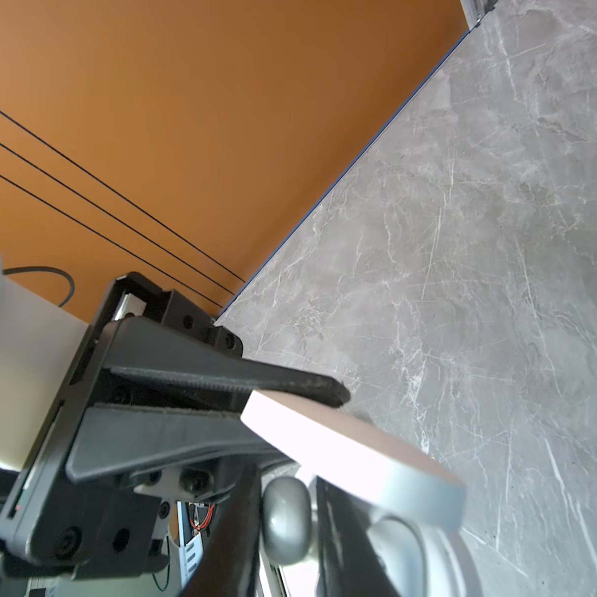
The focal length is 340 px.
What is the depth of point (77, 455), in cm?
9.9
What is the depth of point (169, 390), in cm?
11.5
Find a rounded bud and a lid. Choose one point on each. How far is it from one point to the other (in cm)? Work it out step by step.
Rounded bud: pixel (285, 521), depth ≈ 7.9 cm
Lid: pixel (339, 449), depth ≈ 6.6 cm
Gap across the image ≈ 2.4 cm
Depth gap = 7.9 − 6.6 = 1.3 cm
Distance = √(gap across the image² + depth gap²) = √(2.4² + 1.3²) = 2.7 cm
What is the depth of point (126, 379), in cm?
11.5
